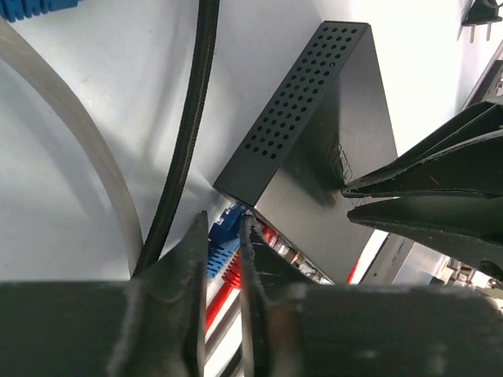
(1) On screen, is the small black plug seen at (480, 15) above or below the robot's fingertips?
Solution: above
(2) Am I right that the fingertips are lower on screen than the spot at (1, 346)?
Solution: no
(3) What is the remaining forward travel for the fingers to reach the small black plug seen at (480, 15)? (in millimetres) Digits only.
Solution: 232
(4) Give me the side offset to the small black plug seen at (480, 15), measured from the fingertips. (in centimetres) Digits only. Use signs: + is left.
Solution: -23.5
